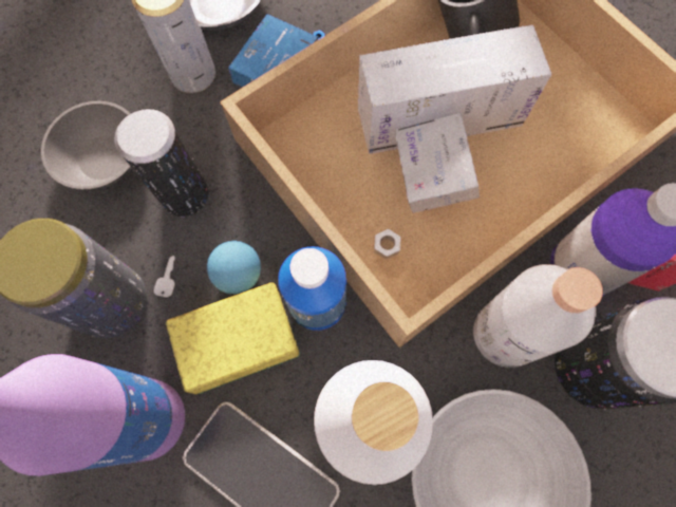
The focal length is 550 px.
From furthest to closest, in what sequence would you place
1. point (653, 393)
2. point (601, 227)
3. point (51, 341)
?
1. point (51, 341)
2. point (601, 227)
3. point (653, 393)

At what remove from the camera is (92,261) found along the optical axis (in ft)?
1.474

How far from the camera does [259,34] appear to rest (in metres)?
0.638

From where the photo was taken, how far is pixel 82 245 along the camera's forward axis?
442 mm

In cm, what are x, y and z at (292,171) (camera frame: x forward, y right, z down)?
(61.2, -5.1, -9.2)

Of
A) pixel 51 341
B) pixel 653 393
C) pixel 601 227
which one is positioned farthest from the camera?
pixel 51 341

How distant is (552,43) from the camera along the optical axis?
2.164 ft

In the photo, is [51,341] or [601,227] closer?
[601,227]

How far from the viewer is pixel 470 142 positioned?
62.0cm

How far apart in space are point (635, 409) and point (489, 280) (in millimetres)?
184

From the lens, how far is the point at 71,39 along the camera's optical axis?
677 mm

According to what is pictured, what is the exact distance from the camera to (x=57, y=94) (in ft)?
2.140

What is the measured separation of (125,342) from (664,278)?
54.1 centimetres

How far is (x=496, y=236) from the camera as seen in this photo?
58.5 centimetres

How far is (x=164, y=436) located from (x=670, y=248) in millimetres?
457

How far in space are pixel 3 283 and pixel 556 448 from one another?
0.487 meters

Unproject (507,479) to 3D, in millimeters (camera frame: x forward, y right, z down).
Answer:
(509, 158, 210)

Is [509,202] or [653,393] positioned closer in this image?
[653,393]

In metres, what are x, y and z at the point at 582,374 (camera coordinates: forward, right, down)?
(0.480, 0.215, 0.106)

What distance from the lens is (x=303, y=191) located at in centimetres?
52.6

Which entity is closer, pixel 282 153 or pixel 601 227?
pixel 601 227

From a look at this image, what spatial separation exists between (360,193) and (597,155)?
0.269 meters

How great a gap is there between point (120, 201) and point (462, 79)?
38.6 centimetres
